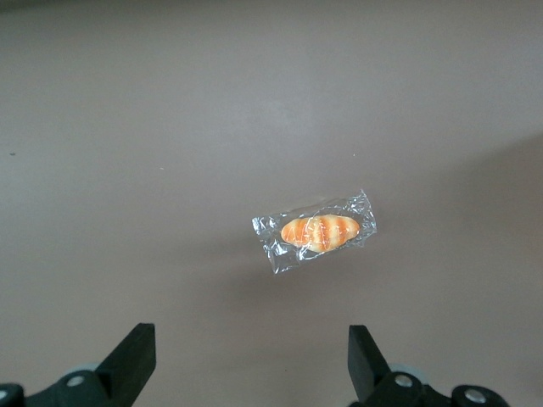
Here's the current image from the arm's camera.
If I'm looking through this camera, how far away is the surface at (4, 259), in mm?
Around 611 mm.

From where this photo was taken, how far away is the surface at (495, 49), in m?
Around 0.553 m.

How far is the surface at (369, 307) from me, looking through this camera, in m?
Around 0.610 m.

